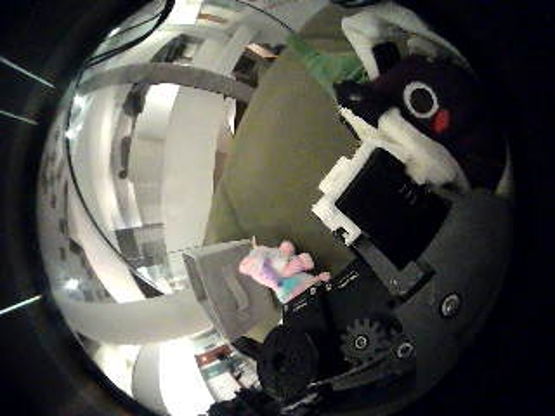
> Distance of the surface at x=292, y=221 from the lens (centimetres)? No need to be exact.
25 centimetres
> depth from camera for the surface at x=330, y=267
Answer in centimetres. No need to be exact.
20 centimetres
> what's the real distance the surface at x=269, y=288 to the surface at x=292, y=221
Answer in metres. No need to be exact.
0.23 metres
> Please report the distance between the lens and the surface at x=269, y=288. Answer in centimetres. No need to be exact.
33 centimetres
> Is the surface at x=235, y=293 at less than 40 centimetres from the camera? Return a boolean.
true
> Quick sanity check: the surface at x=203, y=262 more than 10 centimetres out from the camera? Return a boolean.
true
